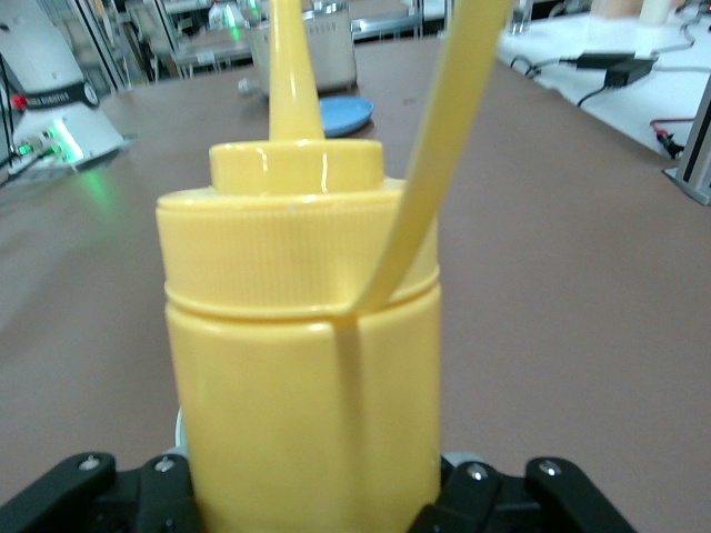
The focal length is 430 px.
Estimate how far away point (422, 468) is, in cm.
9.4
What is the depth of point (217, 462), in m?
0.087
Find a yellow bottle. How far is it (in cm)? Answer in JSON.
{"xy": [309, 400], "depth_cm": 7.8}
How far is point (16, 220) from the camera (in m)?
0.714
